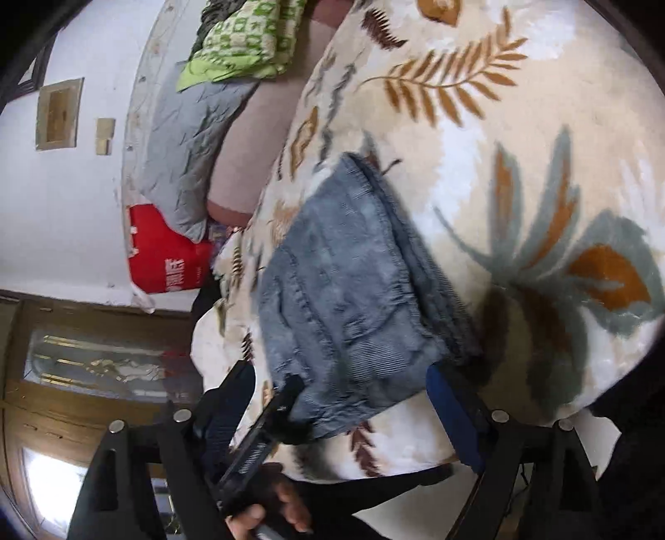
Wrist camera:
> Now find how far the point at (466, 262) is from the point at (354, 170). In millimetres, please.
105 millimetres
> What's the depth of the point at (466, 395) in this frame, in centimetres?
7.9 centimetres
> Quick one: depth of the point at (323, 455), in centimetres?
26.4 centimetres
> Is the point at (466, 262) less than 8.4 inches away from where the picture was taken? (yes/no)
yes
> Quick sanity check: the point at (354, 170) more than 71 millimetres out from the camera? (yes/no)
yes
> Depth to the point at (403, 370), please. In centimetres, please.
15.0 centimetres
